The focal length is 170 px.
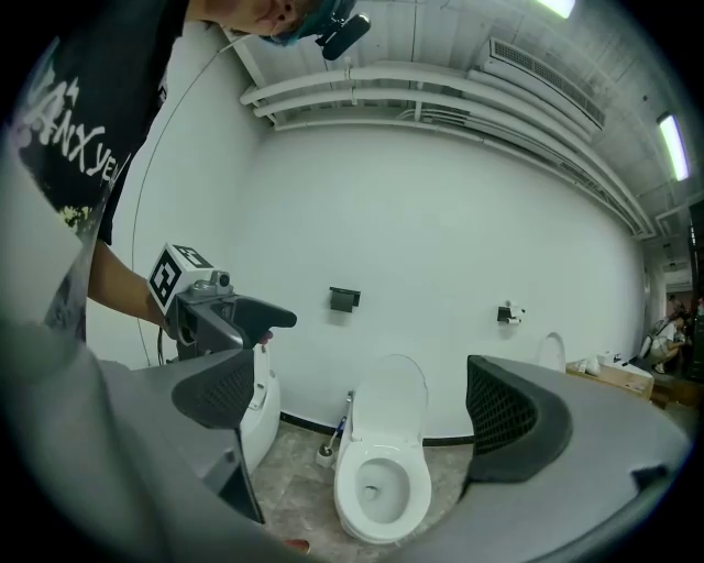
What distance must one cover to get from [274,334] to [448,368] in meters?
1.232

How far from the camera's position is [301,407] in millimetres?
1004

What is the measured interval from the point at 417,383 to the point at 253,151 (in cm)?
232.5

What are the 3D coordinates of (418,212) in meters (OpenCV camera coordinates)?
(0.450, -0.439, 1.090)

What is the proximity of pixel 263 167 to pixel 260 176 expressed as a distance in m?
0.107

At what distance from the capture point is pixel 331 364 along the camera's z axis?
102.7 cm

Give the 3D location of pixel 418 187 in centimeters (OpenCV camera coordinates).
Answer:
(47.7, -65.4, 111.4)

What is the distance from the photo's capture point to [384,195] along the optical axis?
1134mm

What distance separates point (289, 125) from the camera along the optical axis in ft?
4.087

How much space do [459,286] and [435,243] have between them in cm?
33.1

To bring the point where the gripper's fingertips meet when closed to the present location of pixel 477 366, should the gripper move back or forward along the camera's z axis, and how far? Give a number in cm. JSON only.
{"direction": "back", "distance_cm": 4.5}

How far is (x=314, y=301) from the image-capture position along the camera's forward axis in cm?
109.5

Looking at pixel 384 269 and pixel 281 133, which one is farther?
pixel 281 133

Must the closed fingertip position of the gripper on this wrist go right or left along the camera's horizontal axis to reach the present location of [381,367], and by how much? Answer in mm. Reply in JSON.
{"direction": "right", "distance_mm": 135}

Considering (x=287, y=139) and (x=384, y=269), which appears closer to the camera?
(x=384, y=269)

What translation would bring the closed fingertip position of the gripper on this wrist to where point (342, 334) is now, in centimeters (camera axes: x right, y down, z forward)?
(-7.2, 34.0, 93.9)

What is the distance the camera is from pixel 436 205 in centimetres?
108.3

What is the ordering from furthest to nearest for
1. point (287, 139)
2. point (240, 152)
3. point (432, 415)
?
point (287, 139)
point (240, 152)
point (432, 415)

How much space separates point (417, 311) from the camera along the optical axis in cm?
101.0

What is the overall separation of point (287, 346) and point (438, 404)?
1.136 m

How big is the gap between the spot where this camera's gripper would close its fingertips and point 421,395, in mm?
840

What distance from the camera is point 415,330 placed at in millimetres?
997

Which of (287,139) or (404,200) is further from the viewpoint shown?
(287,139)

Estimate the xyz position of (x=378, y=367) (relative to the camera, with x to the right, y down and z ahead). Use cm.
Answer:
(11.7, 45.1, 73.8)

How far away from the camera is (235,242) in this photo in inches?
48.86

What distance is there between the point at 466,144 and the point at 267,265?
6.695ft

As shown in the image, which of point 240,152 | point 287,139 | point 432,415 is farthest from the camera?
point 287,139
